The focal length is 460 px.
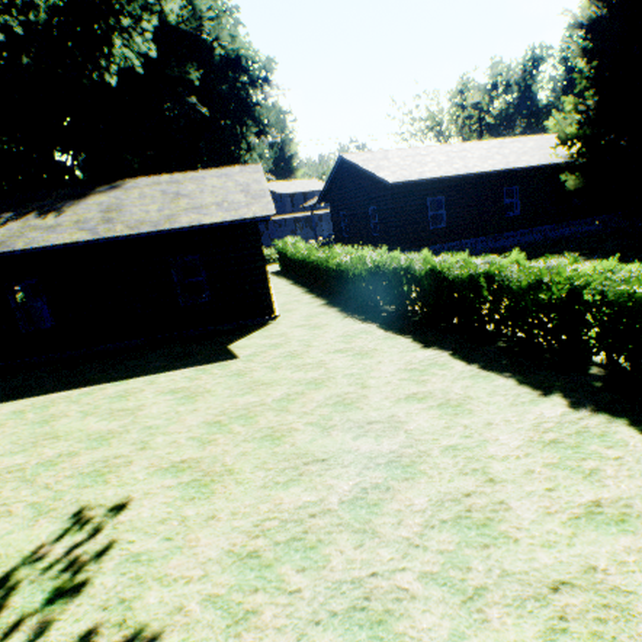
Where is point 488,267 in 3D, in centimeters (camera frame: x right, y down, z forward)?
(368, -113, 992)

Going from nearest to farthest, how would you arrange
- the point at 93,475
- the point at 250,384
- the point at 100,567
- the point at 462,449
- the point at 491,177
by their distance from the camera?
the point at 100,567 < the point at 462,449 < the point at 93,475 < the point at 250,384 < the point at 491,177

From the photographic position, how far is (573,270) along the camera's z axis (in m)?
7.69

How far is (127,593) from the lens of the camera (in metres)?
4.51

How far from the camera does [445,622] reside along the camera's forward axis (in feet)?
11.2

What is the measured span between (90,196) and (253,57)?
20145 mm

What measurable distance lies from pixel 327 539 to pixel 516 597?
1.95m

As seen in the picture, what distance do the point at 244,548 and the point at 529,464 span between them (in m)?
3.46

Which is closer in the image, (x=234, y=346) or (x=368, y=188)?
(x=234, y=346)

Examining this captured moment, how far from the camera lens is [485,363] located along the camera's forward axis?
9042 millimetres

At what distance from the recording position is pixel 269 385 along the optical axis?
10.0m

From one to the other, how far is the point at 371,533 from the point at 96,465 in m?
5.00

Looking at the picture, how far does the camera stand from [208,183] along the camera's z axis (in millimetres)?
19035

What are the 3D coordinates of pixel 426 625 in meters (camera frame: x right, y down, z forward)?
(0.84, 2.43, 3.42)

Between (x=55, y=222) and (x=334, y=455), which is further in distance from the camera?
(x=55, y=222)

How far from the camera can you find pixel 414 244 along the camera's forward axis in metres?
25.2

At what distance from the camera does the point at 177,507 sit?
232 inches

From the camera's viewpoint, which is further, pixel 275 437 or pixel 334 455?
pixel 275 437

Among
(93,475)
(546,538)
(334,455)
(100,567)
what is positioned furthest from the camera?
(93,475)

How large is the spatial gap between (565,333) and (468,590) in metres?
6.00

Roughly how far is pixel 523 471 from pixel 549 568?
5.24 feet

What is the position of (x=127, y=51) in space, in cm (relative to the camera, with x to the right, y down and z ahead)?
(-514, -722, 1402)

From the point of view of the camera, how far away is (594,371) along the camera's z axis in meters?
7.72
